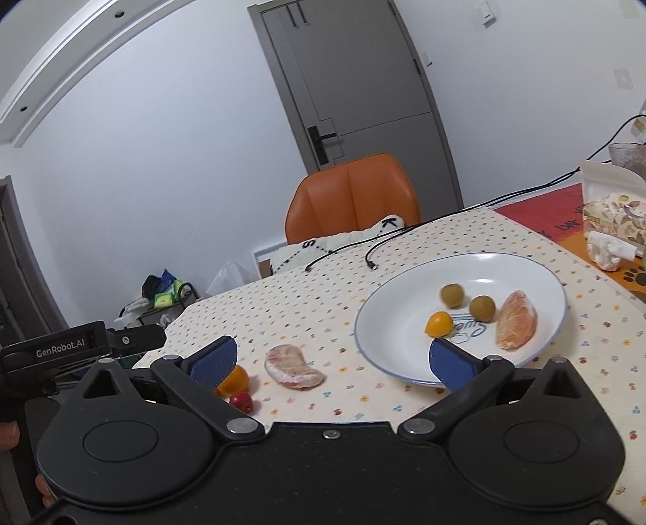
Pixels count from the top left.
[request] Measure the width of the kumquat from the image.
1. 1.1 inches 2. 1.7 inches
[reply] 1
[request] How much distance lies between the kumquat at (439, 324) and the white plate at (387, 311), point to point?
1. 5.7 inches 2. 2.7 inches
[reply] 2
